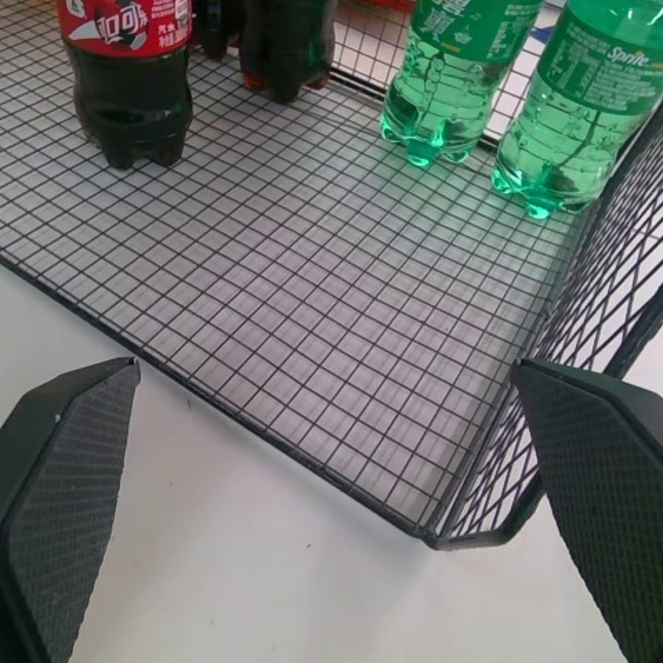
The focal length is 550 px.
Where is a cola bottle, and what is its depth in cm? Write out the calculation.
Pixel: (134, 68)
Opposite edges: (74, 85), (186, 83)
Span in the image = √((186 − 74)² + (85 − 83)²) = 112 px
True span ≈ 5.5 cm
Depth = focal length × true span ÷ span in the image = 550 × 5.5 ÷ 112 = 27.0 cm
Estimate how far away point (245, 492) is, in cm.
20.1
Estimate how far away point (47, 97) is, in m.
0.337
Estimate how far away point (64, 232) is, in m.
0.268
